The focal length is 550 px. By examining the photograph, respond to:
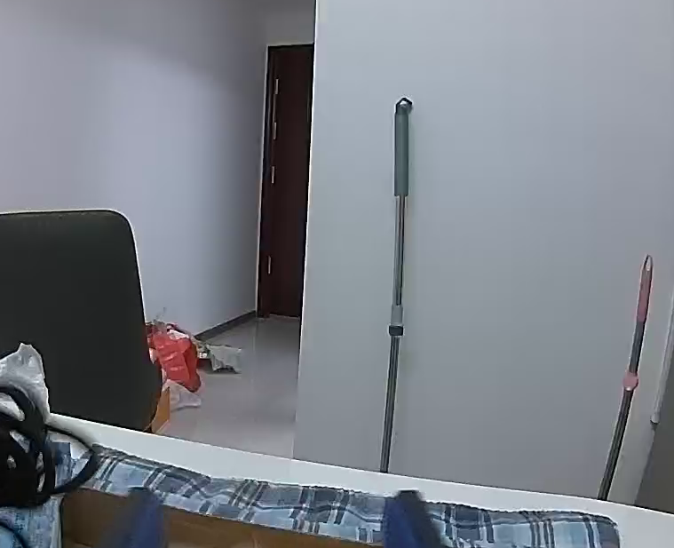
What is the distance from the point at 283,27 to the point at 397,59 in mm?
3126

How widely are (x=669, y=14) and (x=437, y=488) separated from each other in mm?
1308

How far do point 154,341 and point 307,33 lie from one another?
2.746 metres

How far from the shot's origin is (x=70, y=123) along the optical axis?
212.5cm

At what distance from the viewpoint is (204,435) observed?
2116mm

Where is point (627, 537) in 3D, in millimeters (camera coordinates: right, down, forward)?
(208, 169, 306)

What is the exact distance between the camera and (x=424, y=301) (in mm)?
1296

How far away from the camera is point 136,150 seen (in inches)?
103.57

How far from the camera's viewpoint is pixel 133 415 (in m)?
1.113

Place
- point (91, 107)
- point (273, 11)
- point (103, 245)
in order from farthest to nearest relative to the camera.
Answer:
point (273, 11) > point (91, 107) > point (103, 245)

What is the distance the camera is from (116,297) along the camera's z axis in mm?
1015

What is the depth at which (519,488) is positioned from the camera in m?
1.258

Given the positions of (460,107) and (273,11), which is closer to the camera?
(460,107)

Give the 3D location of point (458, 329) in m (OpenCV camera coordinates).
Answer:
(0.291, 0.127, 1.280)

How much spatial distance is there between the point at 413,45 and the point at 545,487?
1.132 m

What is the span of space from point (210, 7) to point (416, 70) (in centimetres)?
249.7

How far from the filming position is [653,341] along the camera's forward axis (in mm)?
1152

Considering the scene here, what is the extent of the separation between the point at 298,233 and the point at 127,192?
172.3cm

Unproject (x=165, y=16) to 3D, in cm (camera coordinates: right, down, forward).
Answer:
(-89.9, -148.2, 272.6)

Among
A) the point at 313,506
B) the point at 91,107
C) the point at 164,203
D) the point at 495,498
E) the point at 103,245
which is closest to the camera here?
the point at 313,506

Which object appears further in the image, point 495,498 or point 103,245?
point 103,245

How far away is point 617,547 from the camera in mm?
290

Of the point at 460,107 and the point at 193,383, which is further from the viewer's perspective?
the point at 193,383
